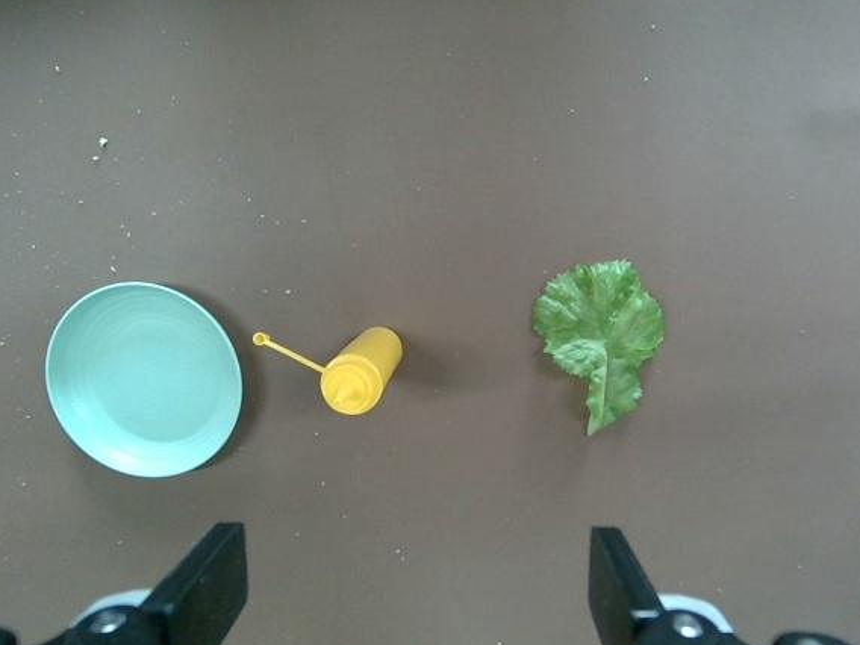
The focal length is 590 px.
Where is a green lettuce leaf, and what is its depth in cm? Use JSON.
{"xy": [598, 333], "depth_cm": 56.7}
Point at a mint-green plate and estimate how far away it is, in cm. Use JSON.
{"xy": [141, 379], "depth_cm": 59.4}
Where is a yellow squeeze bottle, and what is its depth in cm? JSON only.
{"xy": [361, 370], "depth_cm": 44.0}
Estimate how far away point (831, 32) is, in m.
0.526
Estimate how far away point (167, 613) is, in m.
0.112
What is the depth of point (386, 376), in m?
0.483
